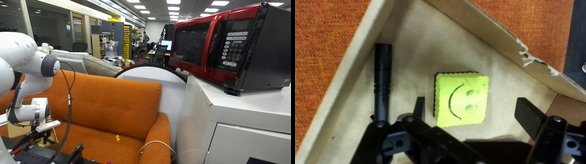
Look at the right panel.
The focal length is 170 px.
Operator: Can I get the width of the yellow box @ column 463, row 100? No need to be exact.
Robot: About 53 mm
